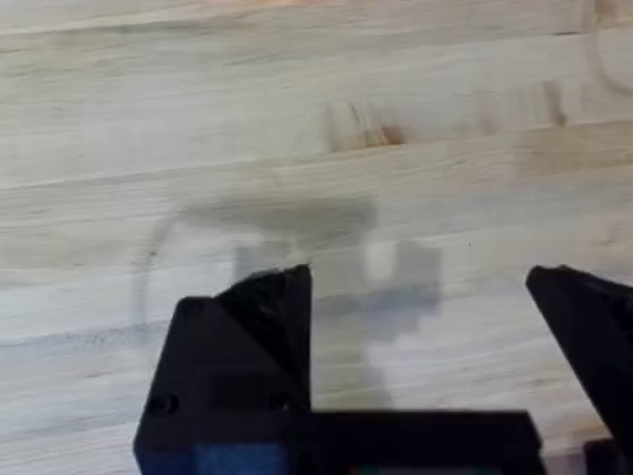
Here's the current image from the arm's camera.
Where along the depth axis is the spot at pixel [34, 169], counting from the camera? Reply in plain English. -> The depth at the spot at pixel [34, 169] is 17.3 inches.
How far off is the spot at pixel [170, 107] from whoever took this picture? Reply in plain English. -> From the lens, the spot at pixel [170, 107] is about 17.7 inches away.
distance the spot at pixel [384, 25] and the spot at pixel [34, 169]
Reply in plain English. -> The vector from the spot at pixel [384, 25] to the spot at pixel [34, 169] has a length of 14.0 inches.
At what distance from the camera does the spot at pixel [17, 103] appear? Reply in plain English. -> From the viewpoint of this photo, the spot at pixel [17, 103] is 17.3 inches away.
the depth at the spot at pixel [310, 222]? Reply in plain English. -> The estimated depth of the spot at pixel [310, 222] from the camera is 18.2 inches.
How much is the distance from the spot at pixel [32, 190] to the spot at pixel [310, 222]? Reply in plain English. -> In the real scene, the spot at pixel [32, 190] and the spot at pixel [310, 222] are separated by 10.2 inches, point to point.
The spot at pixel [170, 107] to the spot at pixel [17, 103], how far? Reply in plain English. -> From the spot at pixel [170, 107] to the spot at pixel [17, 103] it is 5.4 inches.
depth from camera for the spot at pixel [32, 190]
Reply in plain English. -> The range from the camera to the spot at pixel [32, 190] is 17.3 inches.
